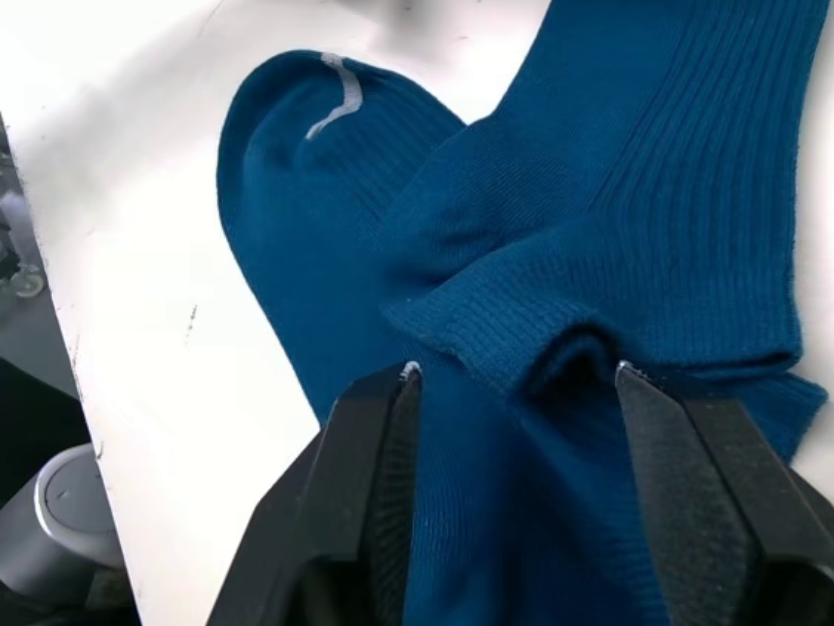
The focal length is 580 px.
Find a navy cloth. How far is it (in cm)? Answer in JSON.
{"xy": [602, 222], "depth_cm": 12.7}
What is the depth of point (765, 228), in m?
0.116
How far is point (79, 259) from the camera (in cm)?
21.5
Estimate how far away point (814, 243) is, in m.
0.117
